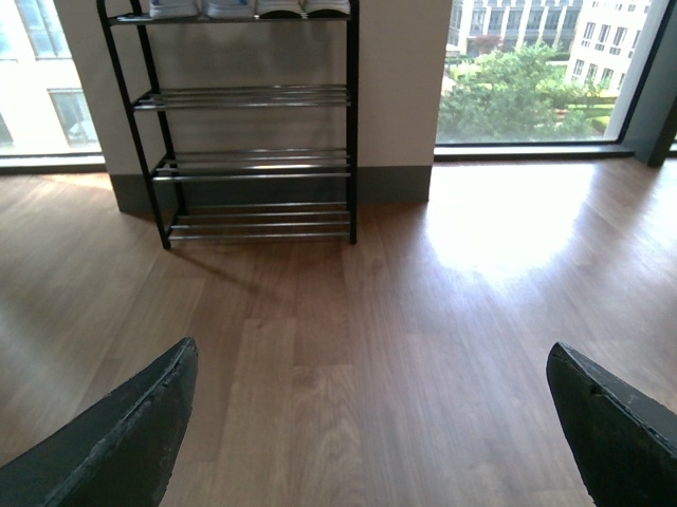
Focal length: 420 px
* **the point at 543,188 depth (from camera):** 136.7 centimetres
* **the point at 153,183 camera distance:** 116.9 centimetres
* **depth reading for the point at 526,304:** 88.7 centimetres
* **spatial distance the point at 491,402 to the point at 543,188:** 92.5 centimetres
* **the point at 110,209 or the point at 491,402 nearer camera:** the point at 491,402
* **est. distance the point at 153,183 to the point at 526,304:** 100.3 centimetres
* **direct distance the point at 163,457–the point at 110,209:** 136.7 centimetres
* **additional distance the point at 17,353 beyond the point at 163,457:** 69.5 centimetres
